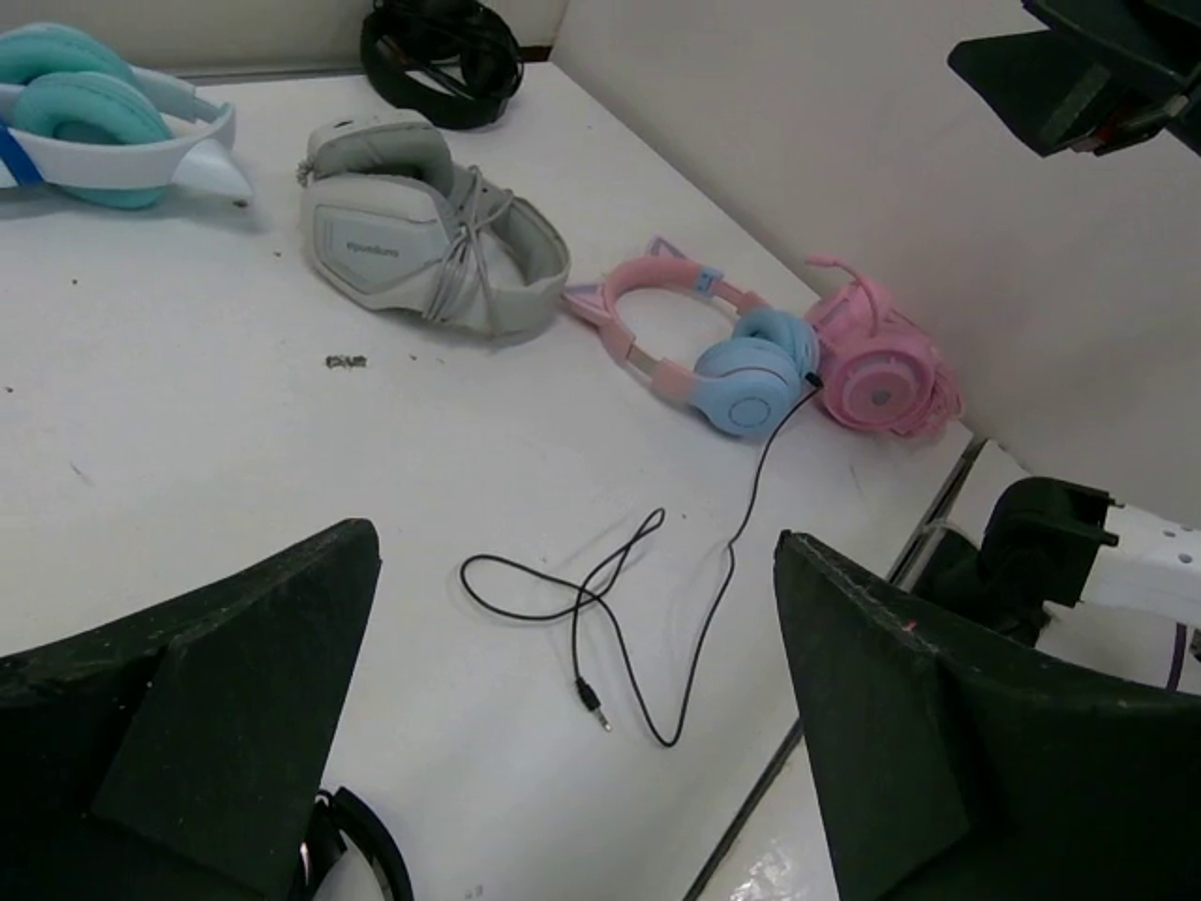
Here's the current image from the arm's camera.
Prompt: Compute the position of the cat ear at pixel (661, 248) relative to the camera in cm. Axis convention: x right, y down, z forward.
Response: (6.0, -20.7, 73.1)

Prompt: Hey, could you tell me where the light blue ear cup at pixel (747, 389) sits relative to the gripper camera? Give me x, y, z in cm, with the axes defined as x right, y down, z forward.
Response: (11.6, -5.4, 58.4)

